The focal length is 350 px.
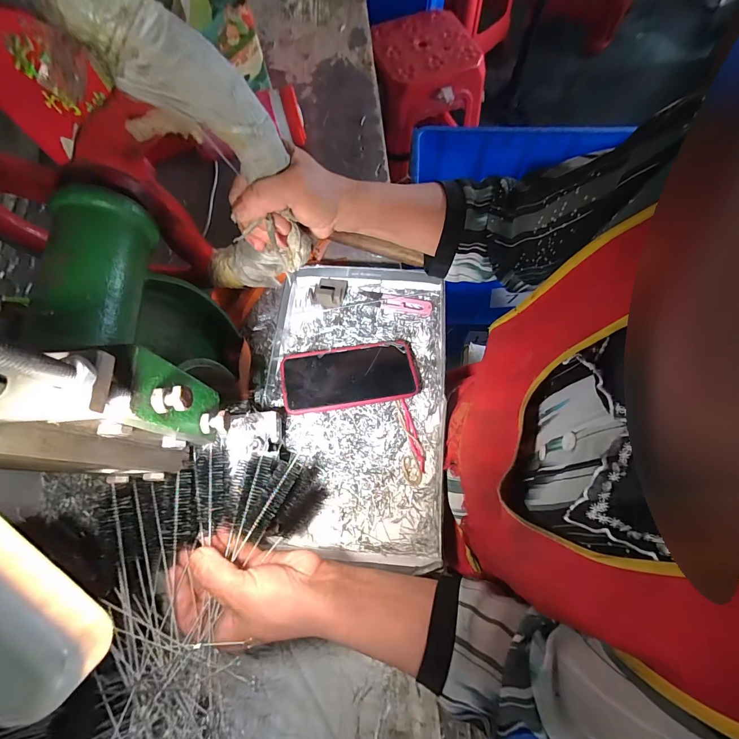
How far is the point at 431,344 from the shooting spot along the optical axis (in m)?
0.47

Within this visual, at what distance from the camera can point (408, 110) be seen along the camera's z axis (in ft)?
3.30

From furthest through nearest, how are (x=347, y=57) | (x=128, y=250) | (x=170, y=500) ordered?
(x=347, y=57)
(x=170, y=500)
(x=128, y=250)

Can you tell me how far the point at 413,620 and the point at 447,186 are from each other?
1.258 feet

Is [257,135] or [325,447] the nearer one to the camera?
[257,135]

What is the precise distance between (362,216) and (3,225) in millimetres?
301

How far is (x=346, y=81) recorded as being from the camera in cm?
66.3

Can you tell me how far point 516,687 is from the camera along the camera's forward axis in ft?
0.81

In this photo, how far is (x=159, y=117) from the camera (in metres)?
0.22

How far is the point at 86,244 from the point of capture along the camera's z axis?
0.738ft

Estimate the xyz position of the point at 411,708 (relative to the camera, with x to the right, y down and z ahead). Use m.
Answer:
(0.040, 0.324, 0.337)

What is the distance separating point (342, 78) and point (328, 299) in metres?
0.49

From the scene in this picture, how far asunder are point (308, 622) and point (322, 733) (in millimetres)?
175

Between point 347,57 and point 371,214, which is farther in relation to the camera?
point 347,57

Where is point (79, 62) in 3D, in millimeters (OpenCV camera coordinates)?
(-166, -175, 202)

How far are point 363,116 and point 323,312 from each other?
38.2cm

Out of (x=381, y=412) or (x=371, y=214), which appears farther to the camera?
(x=381, y=412)

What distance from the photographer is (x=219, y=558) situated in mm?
280

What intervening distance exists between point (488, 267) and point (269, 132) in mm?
253

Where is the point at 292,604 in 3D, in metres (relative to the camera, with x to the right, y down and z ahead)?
(-0.057, 0.174, 0.261)

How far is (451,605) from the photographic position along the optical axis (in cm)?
32.8

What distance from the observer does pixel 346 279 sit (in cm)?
49.2

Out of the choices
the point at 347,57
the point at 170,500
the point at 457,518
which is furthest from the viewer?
the point at 347,57
